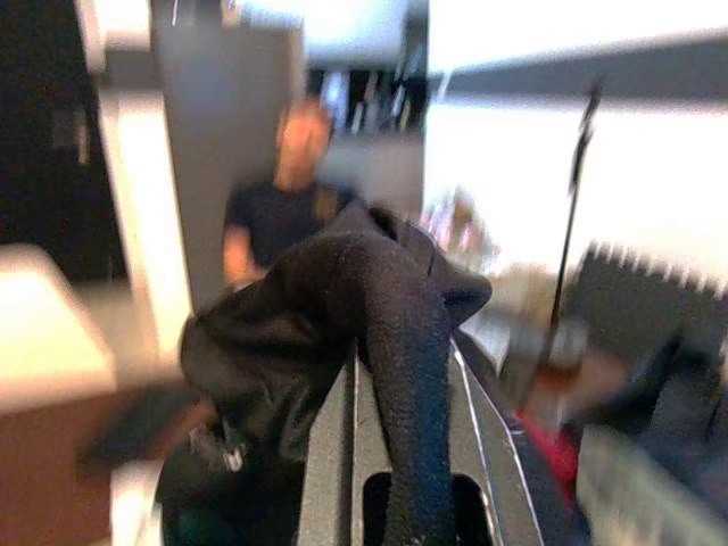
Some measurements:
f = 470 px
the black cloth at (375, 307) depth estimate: 9 centimetres.
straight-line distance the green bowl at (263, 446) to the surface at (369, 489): Not in this picture.
